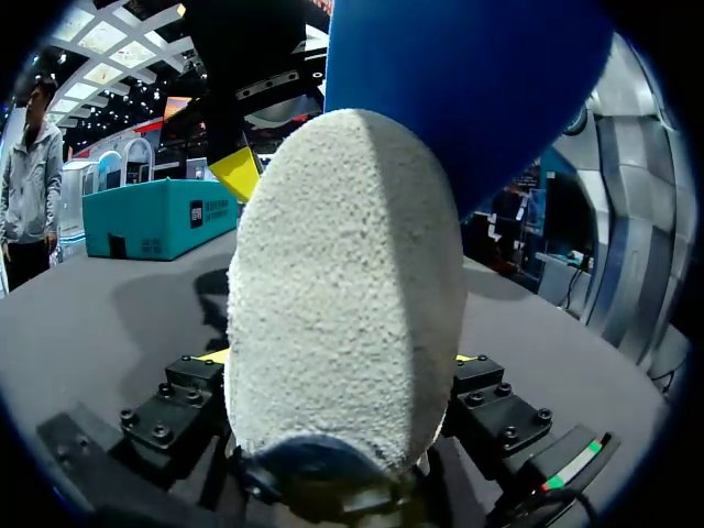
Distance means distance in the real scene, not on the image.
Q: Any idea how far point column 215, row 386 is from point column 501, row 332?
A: Around 242 millimetres, point to point.
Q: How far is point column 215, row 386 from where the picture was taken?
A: That's 60 millimetres.
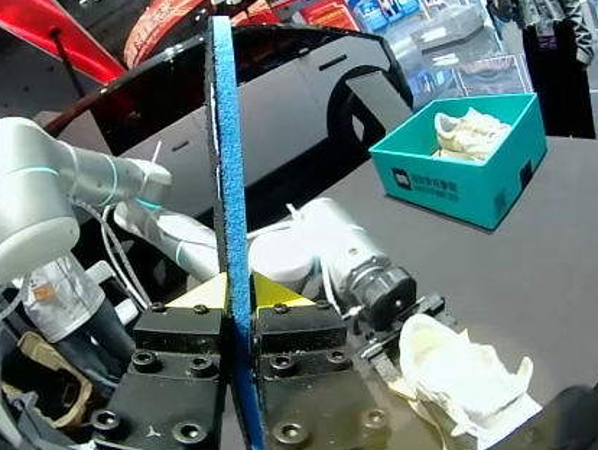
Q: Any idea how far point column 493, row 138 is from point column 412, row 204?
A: Around 259 millimetres, point to point.
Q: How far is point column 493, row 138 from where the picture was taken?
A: That's 586 millimetres.
